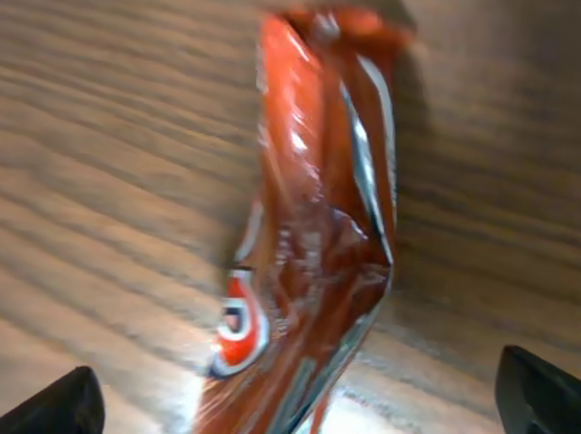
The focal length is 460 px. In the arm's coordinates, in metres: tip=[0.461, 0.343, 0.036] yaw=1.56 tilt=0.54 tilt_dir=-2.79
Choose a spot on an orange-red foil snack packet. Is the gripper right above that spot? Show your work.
Orange-red foil snack packet: pixel (315, 253)
Going straight down, the gripper lands at: (291, 389)
Error right in the picture ≈ 0.005 m
Error up in the picture ≈ 0.030 m
Picture right, in the arm's axes = (cos(yaw), sin(yaw)) = (cos(1.56), sin(1.56)) = (0.011, 1.000)
Picture up, in the arm's axes = (-sin(yaw), cos(yaw)) = (-1.000, 0.011)
Move = error right · picture right + error up · picture up = 0.005 · (0.011, 1.000) + 0.030 · (-1.000, 0.011) = (-0.030, 0.005) m
Goal = tip + move = (0.461, 0.343) + (-0.030, 0.005) = (0.431, 0.348) m
Distance to move = √((-0.030)² + 0.005²) = 0.030 m
Lined up (within 0.02 m)? 0.030 ≥ 0.02, so no
